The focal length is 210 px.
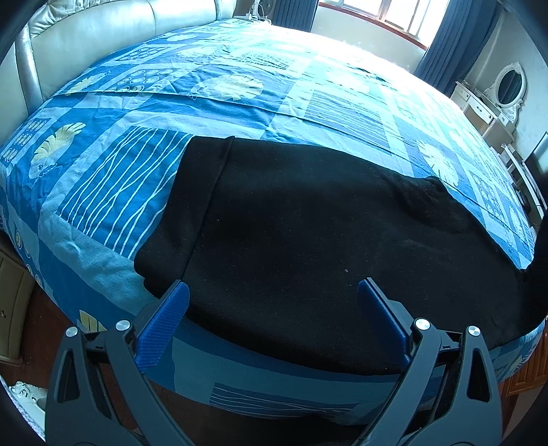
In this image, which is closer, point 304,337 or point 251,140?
point 304,337

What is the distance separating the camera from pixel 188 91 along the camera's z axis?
29.2 centimetres

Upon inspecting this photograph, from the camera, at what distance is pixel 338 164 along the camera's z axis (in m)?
0.188

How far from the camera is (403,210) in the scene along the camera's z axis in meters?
0.184

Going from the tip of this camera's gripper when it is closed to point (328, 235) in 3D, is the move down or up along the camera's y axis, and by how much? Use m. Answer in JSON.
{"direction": "up", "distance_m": 0.025}

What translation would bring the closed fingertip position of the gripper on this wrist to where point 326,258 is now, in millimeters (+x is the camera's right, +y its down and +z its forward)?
(38, -9, 15)

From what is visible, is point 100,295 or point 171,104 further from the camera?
point 171,104

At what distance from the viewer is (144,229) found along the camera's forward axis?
155 millimetres

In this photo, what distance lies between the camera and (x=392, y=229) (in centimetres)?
16.9

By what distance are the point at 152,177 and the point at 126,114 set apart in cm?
17.0

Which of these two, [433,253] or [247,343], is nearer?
[247,343]

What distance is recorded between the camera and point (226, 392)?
144 mm

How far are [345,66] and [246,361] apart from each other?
0.803 meters

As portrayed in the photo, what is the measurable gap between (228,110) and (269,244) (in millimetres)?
221

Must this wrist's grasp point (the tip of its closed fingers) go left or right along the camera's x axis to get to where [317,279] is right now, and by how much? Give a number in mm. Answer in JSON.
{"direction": "right", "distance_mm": 30}

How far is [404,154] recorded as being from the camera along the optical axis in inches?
11.29

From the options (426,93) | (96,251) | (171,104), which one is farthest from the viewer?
(426,93)

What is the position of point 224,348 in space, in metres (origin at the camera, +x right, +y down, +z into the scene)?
(-0.034, 0.088, 0.126)

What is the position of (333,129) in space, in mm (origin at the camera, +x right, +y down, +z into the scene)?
(88, -134, 278)

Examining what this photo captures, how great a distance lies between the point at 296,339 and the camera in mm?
114

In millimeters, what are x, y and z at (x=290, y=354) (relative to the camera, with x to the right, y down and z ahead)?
(11, 82, 113)

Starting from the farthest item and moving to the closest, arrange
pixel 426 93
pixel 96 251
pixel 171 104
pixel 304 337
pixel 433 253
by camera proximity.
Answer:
1. pixel 426 93
2. pixel 171 104
3. pixel 433 253
4. pixel 96 251
5. pixel 304 337

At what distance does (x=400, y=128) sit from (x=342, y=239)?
0.351m

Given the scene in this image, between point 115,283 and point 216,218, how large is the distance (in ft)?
0.339

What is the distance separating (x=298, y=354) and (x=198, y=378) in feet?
0.329

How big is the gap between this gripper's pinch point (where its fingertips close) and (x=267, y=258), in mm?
16

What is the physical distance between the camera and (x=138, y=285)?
0.436ft
